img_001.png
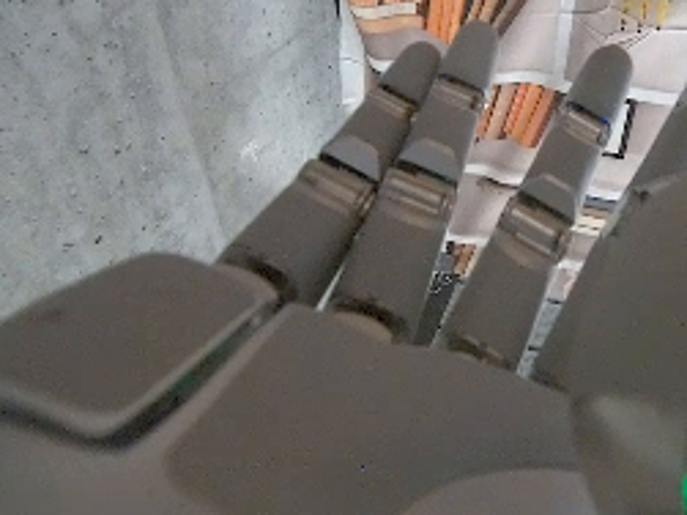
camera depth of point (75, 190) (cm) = 73.1
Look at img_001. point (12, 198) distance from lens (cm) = 67.0
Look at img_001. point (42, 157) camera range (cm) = 68.7
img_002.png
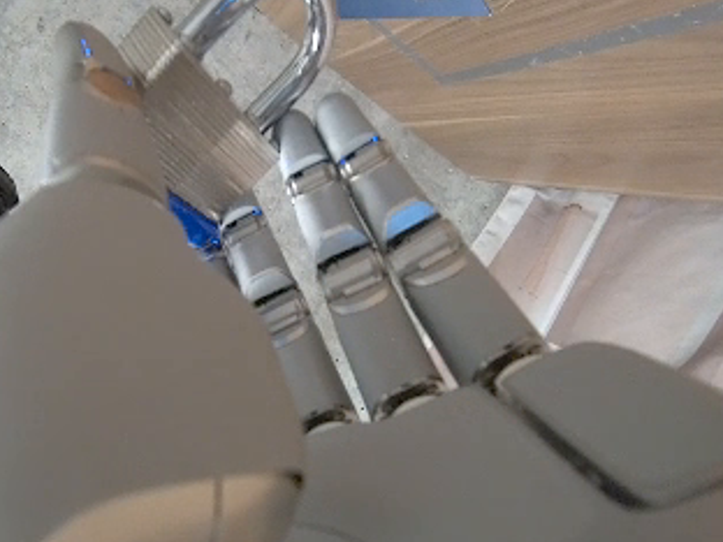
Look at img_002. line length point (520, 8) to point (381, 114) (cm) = 43.7
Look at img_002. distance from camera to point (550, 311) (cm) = 78.1
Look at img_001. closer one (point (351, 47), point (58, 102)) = point (58, 102)
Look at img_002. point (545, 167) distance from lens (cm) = 79.1
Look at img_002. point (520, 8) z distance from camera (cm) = 49.7
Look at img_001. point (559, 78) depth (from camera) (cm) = 78.2
